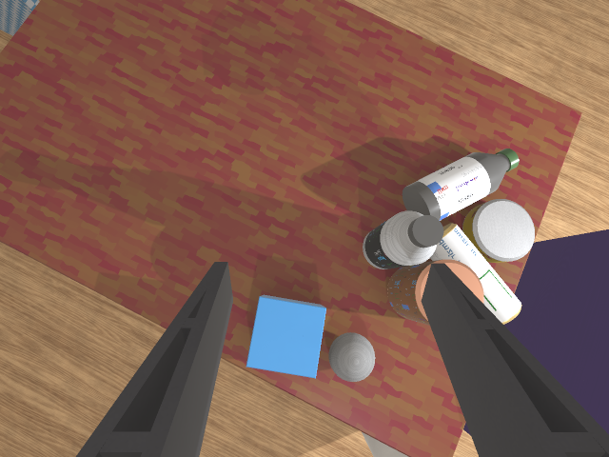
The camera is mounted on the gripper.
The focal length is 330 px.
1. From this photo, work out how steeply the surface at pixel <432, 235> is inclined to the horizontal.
0°
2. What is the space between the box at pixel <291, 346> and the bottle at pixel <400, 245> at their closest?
3.4 in
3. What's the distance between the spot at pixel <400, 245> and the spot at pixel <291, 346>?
6.4 in
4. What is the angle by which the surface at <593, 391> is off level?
90°
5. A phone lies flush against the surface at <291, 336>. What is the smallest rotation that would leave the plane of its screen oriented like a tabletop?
0°
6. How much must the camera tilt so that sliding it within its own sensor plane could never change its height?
10°
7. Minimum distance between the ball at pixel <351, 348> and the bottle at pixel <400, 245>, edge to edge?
3.5 in
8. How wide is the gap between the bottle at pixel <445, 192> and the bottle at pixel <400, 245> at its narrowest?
1.1 in
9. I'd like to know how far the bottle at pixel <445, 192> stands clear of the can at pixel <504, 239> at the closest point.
0.3 in
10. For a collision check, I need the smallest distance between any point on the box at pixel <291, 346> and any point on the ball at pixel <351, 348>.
0.7 in
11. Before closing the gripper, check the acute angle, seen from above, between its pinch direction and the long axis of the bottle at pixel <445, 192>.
28°
